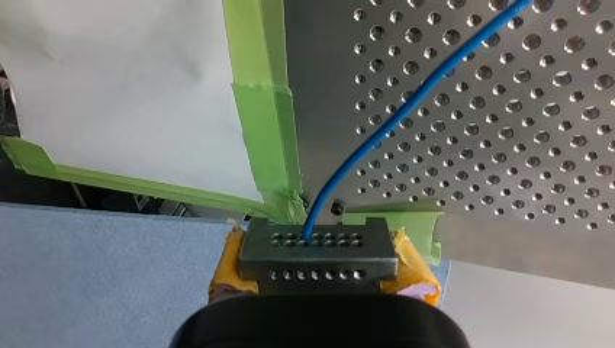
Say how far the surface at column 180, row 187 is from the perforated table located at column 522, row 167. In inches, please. 12.0 in
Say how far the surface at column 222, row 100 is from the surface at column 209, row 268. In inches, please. 8.2 in
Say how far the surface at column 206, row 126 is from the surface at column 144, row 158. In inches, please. 3.9 in
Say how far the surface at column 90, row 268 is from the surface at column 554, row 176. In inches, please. 18.2 in
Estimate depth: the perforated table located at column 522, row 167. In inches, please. 11.4 in
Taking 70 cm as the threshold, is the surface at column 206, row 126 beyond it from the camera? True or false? false
